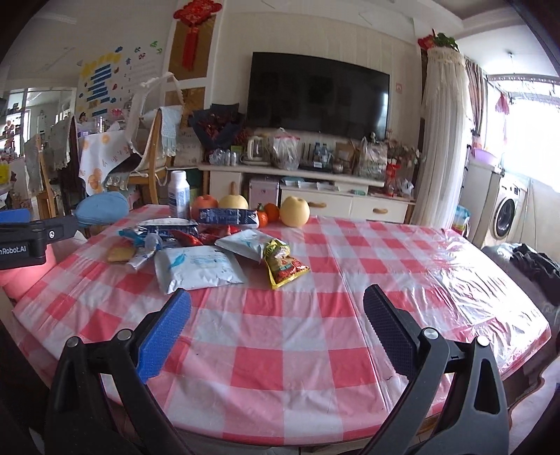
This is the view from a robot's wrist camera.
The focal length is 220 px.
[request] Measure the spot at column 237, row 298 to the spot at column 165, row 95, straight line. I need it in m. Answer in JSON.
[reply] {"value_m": 2.04}
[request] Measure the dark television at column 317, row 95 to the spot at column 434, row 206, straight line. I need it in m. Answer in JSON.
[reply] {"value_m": 1.34}
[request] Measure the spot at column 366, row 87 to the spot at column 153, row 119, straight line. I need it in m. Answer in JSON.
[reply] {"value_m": 1.76}
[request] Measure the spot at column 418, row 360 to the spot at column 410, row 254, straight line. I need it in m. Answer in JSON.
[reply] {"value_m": 0.50}
